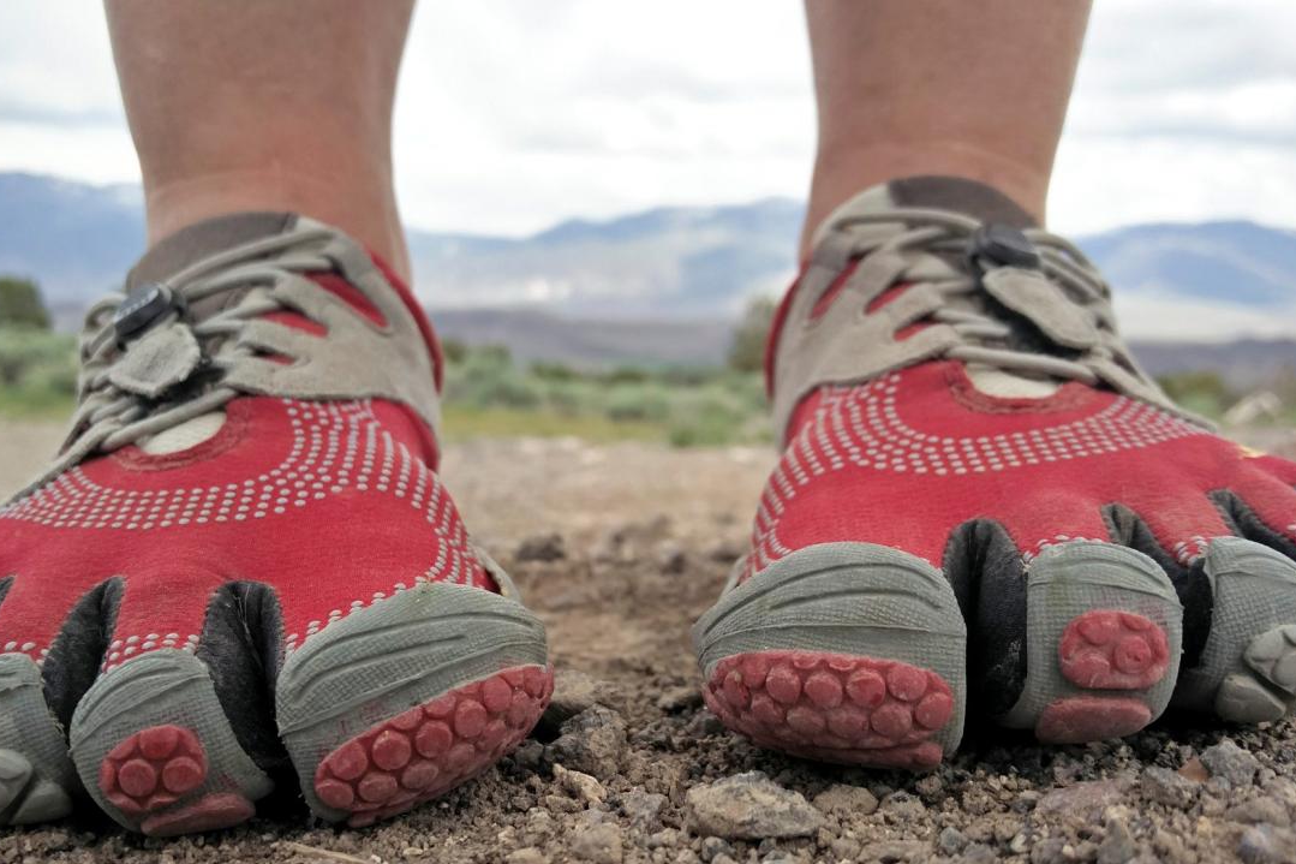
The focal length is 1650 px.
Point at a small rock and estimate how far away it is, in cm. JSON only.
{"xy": [751, 810], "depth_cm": 20.5}
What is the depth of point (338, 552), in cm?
22.4
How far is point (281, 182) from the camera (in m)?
0.298
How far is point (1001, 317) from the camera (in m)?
0.279
